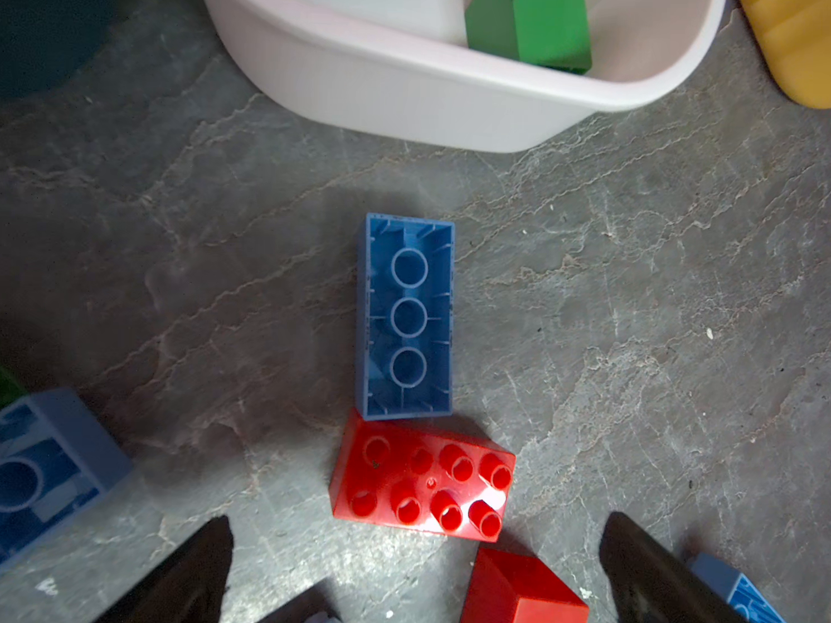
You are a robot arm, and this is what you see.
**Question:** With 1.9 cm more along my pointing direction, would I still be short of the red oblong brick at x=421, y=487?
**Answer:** yes

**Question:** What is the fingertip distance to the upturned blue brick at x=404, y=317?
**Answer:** About 6.5 cm straight-line.

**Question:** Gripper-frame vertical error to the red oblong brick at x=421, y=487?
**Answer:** The gripper should go 2.1 cm down.

